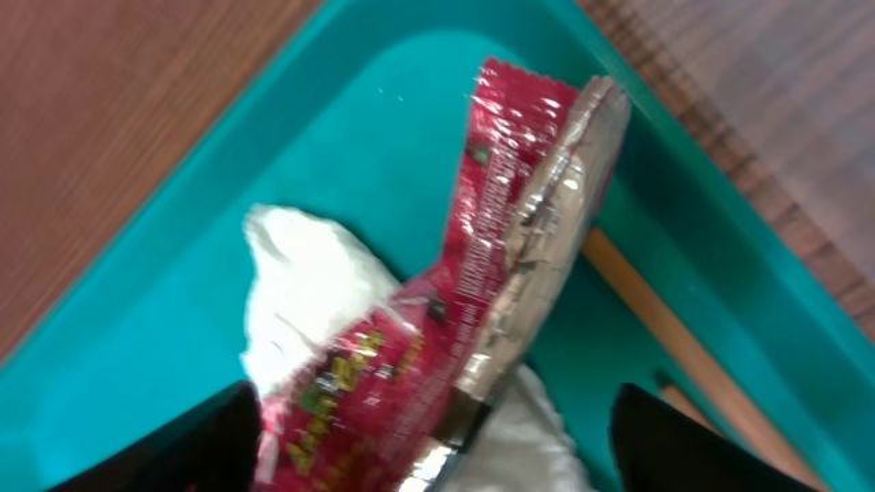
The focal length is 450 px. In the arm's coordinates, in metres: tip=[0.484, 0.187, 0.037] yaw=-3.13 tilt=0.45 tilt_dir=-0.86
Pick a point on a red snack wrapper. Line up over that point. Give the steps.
Red snack wrapper: pixel (353, 416)
Going straight down, the gripper lands at: (432, 406)
Gap right in the picture ≈ -0.023 m
Gap up in the picture ≈ -0.009 m
Picture right, in the arm's axes = (cos(yaw), sin(yaw)) = (cos(-3.13), sin(-3.13)) = (-1.000, -0.012)
Picture up, in the arm's axes = (-sin(yaw), cos(yaw)) = (0.012, -1.000)
Move = gap right × picture right + gap up × picture up = -0.023 × (-1.000, -0.012) + (-0.009) × (0.012, -1.000) = (0.023, 0.009) m
New position = tip + move = (0.484, 0.187) + (0.023, 0.009) = (0.507, 0.196) m
Length of the move = √(0.023² + 0.009²) = 0.025 m
Lined up before the move (within 0.02 m)? 0.025 ≥ 0.02, so no
